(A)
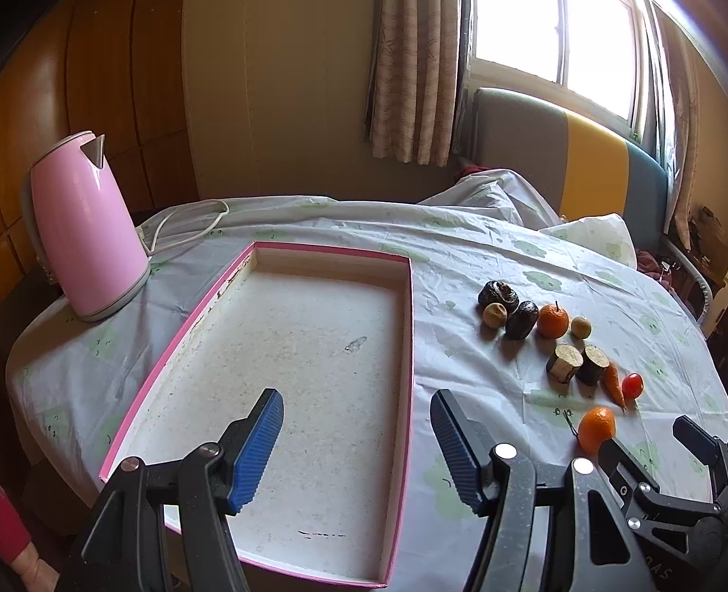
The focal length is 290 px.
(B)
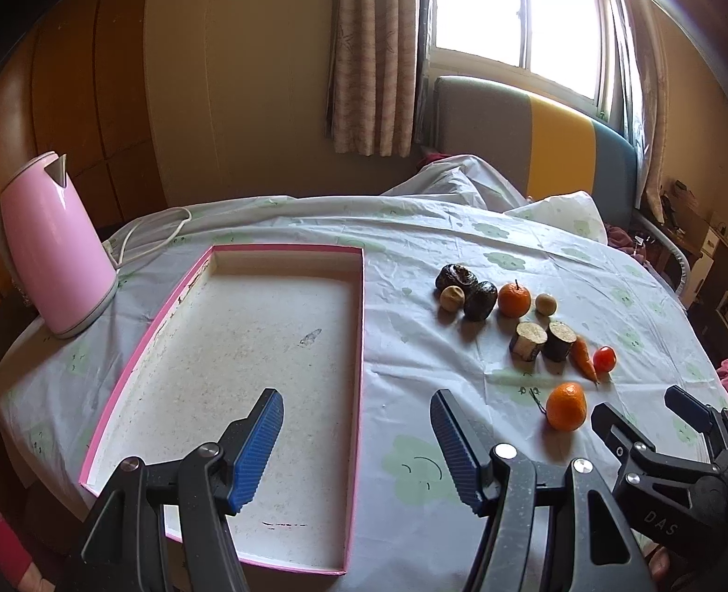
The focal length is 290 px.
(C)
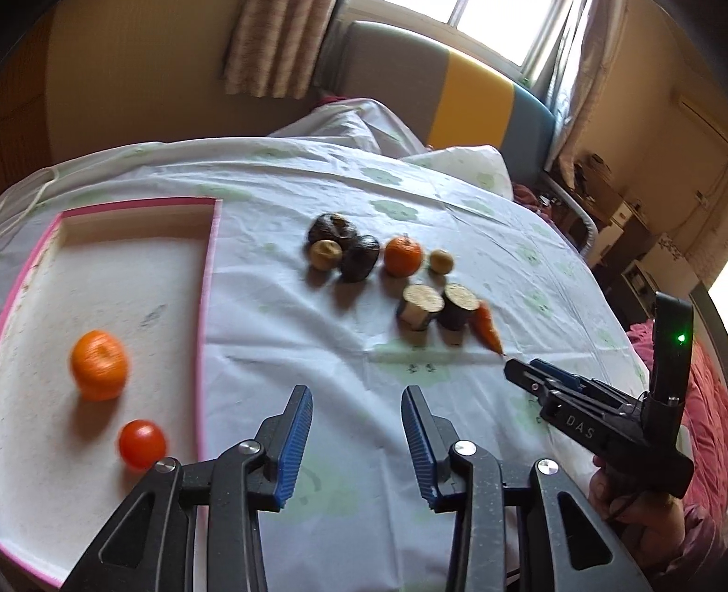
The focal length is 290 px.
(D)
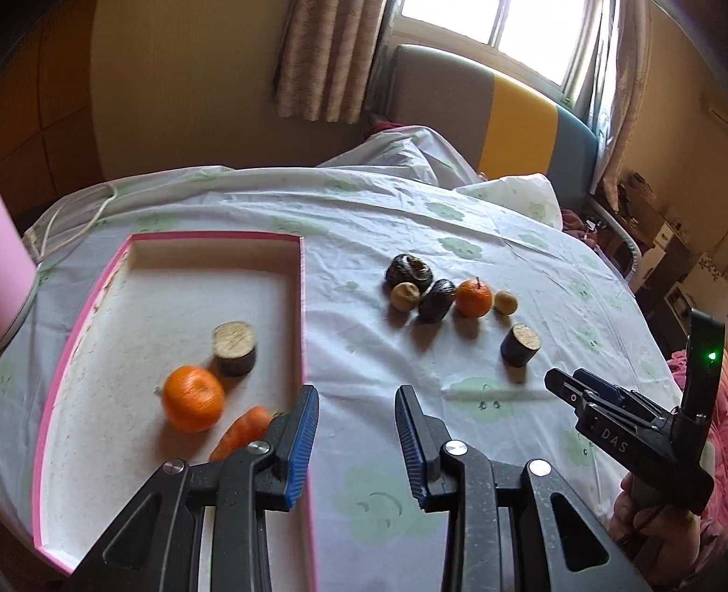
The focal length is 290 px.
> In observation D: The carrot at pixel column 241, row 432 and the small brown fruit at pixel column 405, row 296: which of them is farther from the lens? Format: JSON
{"value": "small brown fruit"}
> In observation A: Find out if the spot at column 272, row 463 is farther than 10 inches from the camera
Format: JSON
{"value": false}
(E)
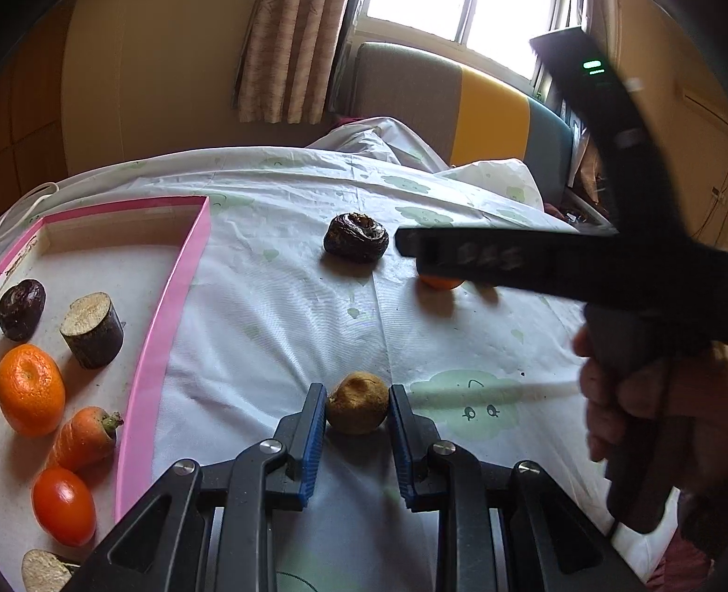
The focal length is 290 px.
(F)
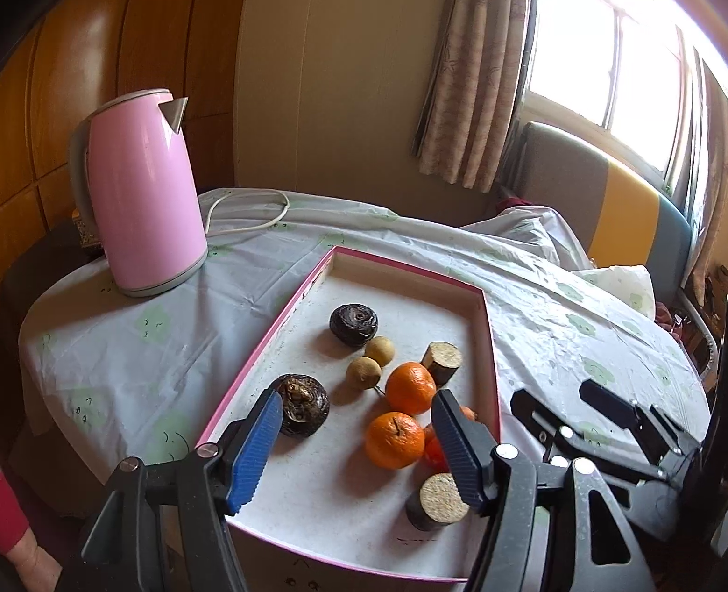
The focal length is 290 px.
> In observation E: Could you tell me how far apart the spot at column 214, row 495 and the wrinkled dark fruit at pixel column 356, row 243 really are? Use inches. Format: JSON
{"value_in": 6.7}
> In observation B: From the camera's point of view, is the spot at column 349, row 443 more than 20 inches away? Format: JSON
{"value": false}
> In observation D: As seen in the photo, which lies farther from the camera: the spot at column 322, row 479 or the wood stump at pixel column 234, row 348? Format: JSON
{"value": "wood stump at pixel column 234, row 348"}
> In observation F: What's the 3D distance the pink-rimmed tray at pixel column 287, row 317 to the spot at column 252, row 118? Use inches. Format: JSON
{"value_in": 61.6}
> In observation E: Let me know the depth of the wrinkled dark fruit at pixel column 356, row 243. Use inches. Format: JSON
{"value_in": 7.7}
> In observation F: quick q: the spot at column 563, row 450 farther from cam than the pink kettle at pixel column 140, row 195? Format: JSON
{"value": false}
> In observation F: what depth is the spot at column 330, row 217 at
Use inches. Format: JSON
{"value_in": 18.1}
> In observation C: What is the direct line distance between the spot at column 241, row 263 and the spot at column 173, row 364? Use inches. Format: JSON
{"value_in": 4.1}
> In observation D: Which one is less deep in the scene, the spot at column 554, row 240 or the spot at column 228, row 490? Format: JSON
{"value": "spot at column 228, row 490"}
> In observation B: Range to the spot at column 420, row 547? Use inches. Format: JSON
{"value_in": 4.7}
